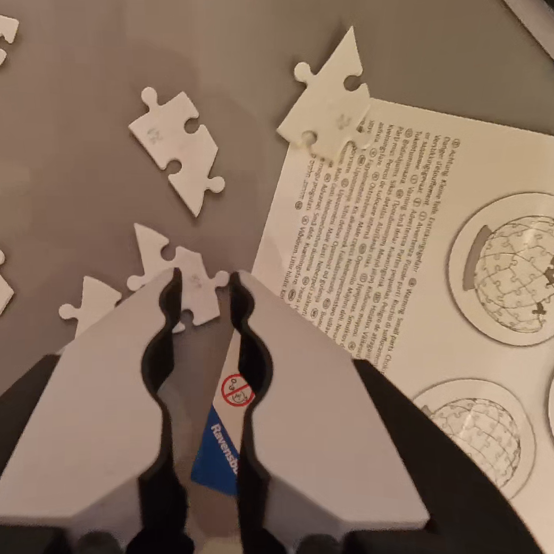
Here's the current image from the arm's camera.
the spot at pixel <475, 10> observed depth: 16.6 cm
direct distance the spot at pixel <301, 458>–the spot at pixel <117, 266>: 10.8 cm
depth order the spot at pixel <275, 383> vs the spot at pixel <178, 510> - farther: The spot at pixel <178, 510>
the spot at pixel <380, 283> distance to camera: 15.9 cm
